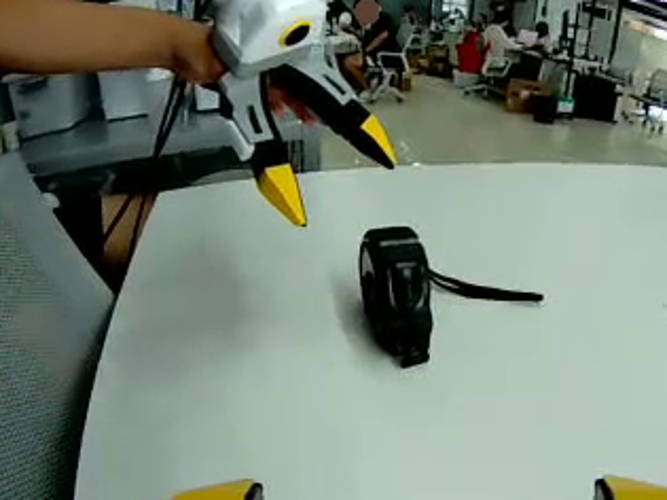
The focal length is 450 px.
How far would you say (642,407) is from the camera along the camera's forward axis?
0.906ft

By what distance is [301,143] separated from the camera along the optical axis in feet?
3.777

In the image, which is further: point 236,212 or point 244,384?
point 236,212

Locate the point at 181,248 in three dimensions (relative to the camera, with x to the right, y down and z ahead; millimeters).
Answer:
(-184, -3, 516)

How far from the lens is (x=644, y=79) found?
4.436 m

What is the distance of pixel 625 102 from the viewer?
4.464 m

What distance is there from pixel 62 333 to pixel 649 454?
496mm

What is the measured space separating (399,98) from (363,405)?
4628 millimetres

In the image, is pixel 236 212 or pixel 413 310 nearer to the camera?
pixel 413 310

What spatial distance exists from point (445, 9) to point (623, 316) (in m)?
6.212

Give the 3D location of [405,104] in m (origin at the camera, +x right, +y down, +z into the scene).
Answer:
(0.704, -1.522, 4.470)

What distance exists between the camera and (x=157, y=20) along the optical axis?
329 millimetres

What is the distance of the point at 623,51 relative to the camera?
4.505 meters

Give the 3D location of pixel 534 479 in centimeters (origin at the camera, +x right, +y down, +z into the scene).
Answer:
(12.4, 15.0, 23.9)

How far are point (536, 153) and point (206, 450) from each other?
11.346 feet

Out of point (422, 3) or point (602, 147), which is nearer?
point (602, 147)

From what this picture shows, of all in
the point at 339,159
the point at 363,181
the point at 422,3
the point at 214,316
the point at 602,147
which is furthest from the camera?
the point at 422,3

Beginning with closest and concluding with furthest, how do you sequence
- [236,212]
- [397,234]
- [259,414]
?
[259,414] → [397,234] → [236,212]

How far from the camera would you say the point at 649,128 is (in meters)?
4.237

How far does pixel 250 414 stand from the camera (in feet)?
1.001

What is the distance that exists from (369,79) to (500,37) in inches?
71.41

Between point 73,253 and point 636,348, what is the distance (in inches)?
21.86

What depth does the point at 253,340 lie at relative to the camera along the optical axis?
375 millimetres
